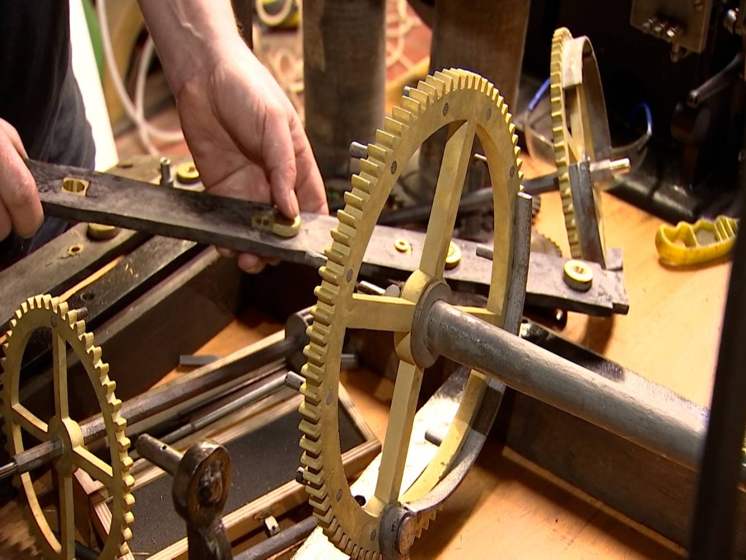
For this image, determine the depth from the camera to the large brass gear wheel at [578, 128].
~1.29 meters
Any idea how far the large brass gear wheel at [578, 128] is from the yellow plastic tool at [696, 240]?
~0.24 meters
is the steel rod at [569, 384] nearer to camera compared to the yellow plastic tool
yes
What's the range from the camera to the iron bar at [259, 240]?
~1.21 meters
